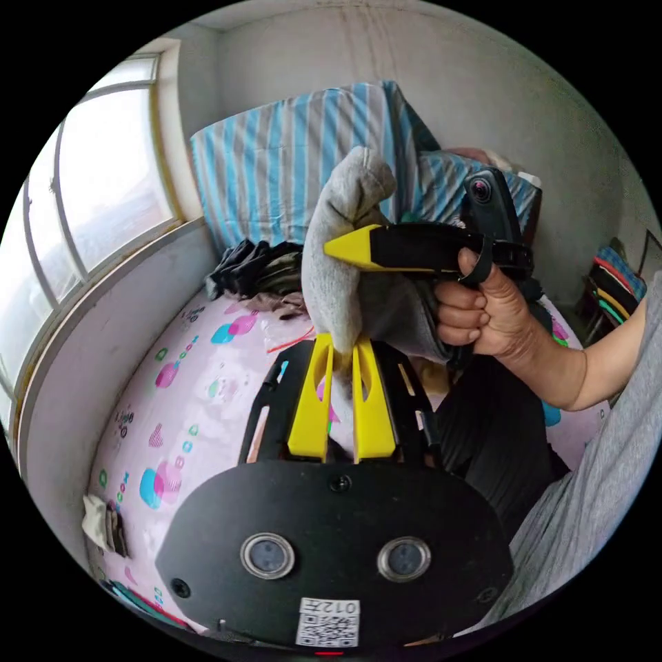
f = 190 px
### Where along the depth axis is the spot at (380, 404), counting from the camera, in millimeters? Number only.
78

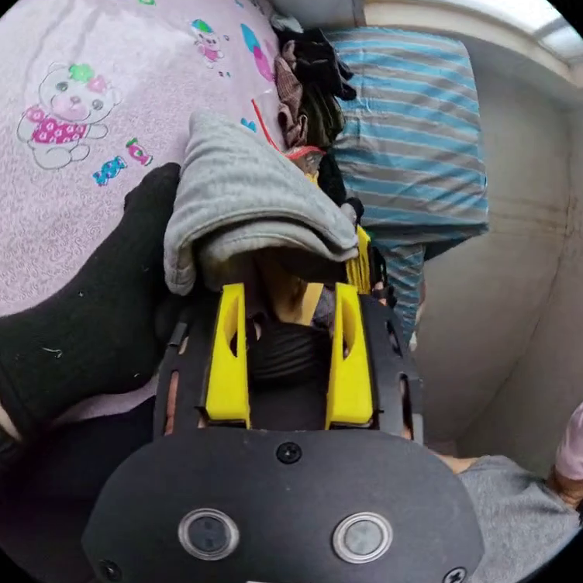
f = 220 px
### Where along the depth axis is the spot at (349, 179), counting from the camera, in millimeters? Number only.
1163

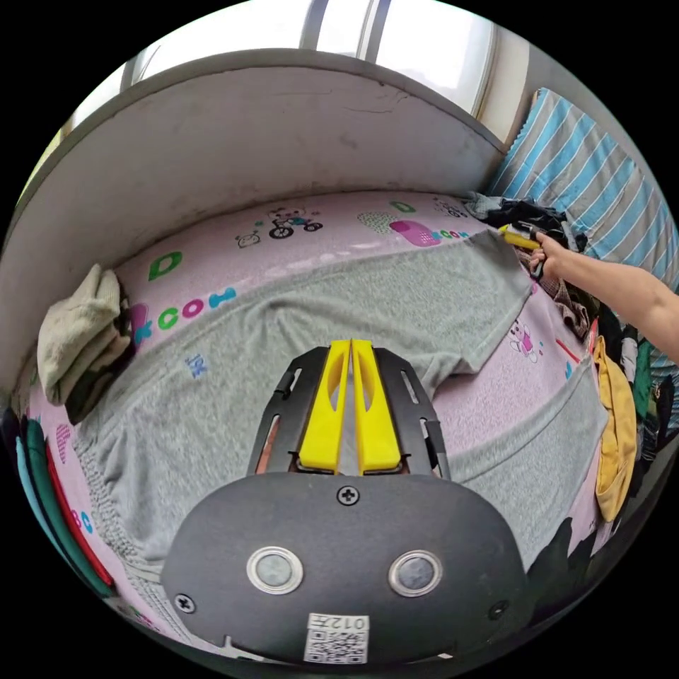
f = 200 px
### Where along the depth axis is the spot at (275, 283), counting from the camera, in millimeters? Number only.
356

